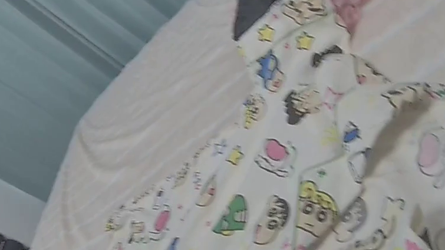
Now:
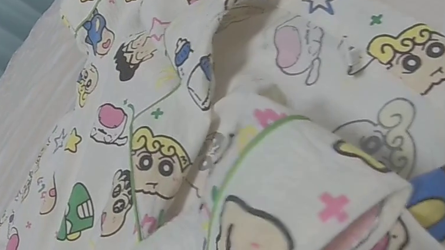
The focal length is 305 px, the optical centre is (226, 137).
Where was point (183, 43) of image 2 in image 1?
[353, 127]
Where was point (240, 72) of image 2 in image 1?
[388, 157]
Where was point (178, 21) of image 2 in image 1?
[349, 100]
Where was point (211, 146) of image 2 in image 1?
[355, 207]
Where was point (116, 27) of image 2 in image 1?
[287, 70]
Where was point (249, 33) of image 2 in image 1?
[401, 127]
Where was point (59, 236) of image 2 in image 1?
[215, 229]
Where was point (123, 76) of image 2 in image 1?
[290, 120]
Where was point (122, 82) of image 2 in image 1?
[288, 125]
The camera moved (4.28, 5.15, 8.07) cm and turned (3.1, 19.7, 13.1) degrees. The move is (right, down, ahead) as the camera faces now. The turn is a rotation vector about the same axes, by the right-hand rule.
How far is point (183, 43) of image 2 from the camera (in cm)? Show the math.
Same point in image 1: (353, 127)
Lens distortion: too large to triangulate
Estimated depth ≈ 18.8 cm
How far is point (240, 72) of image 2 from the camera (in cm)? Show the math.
Same point in image 1: (388, 157)
Lens distortion: too large to triangulate
Estimated depth ≈ 19.3 cm
